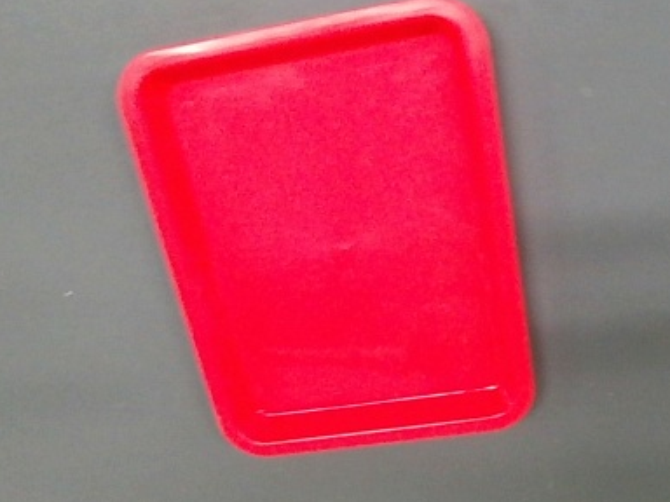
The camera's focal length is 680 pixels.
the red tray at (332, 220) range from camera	21.1 inches
